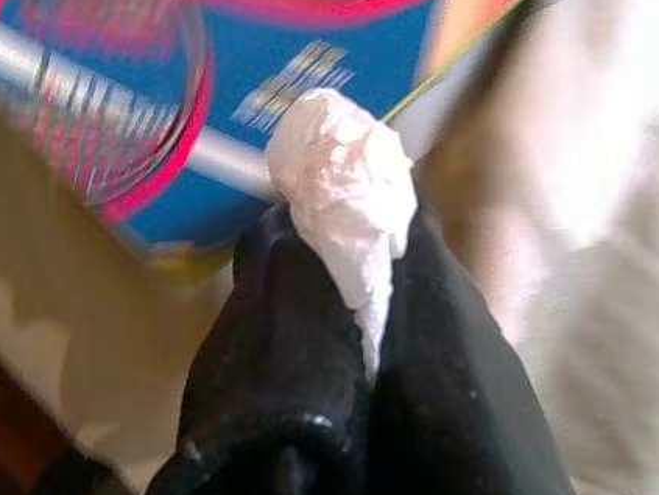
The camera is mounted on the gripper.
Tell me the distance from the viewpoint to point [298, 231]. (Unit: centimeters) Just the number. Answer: 7.5
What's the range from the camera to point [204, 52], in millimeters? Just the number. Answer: 95
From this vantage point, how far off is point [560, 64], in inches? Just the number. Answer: 4.3
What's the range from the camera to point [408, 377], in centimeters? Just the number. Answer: 5.7
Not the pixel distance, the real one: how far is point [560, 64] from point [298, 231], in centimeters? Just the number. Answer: 6.4
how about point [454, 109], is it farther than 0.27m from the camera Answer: No
